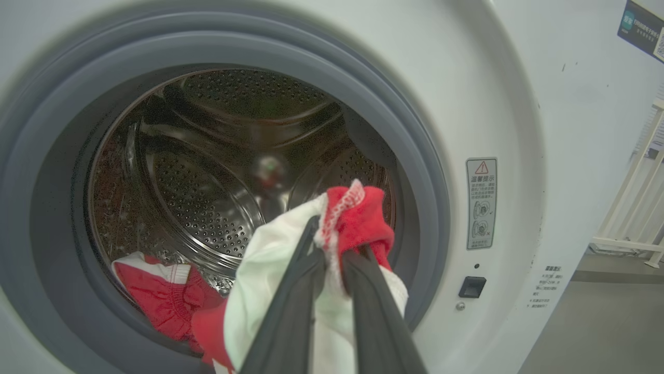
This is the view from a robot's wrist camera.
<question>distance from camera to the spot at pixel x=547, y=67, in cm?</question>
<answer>roughly 16.4 cm</answer>
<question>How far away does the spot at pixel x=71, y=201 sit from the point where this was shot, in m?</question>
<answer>roughly 0.184 m</answer>
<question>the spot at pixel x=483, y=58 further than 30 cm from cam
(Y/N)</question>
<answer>N</answer>
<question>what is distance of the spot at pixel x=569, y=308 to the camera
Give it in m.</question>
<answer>roughly 0.978 m</answer>
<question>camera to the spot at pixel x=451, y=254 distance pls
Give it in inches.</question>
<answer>roughly 8.8 in</answer>
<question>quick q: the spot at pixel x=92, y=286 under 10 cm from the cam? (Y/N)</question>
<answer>N</answer>
